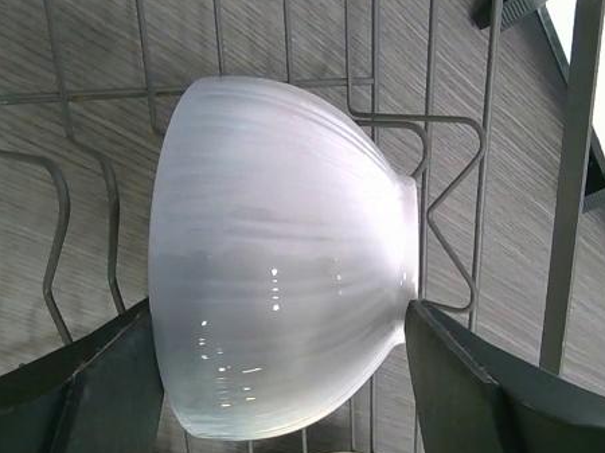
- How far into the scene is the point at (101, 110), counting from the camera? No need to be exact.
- 0.22 meters
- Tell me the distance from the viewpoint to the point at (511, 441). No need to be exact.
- 0.07 meters
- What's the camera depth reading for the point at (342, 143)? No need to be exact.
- 0.14 meters
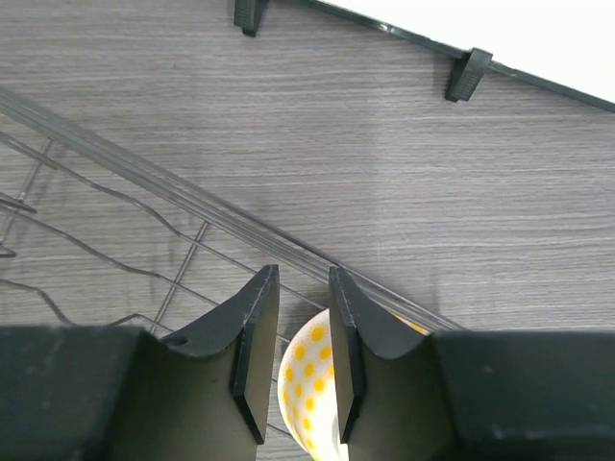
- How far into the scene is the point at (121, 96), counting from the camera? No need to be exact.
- 0.25 meters
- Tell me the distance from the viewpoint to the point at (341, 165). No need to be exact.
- 0.26 meters
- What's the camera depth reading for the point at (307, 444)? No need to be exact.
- 0.20 meters
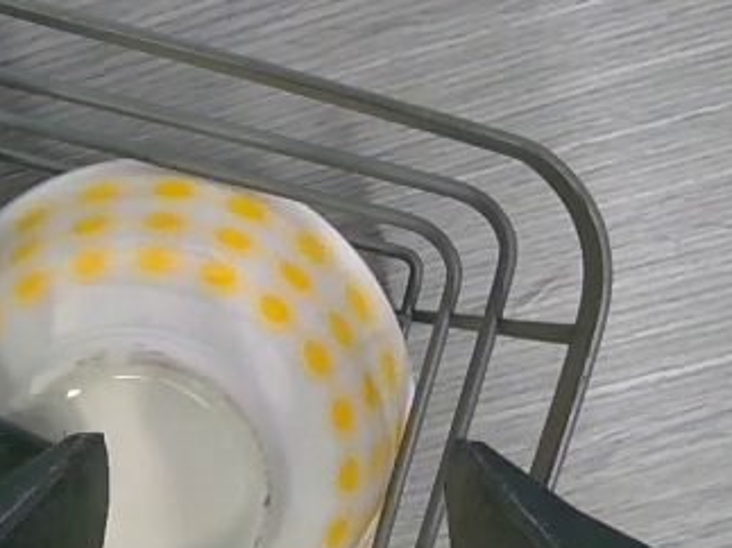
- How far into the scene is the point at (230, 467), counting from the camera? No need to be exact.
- 0.16 meters
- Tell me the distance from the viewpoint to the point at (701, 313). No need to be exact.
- 0.26 meters
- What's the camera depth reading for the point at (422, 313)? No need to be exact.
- 0.25 meters
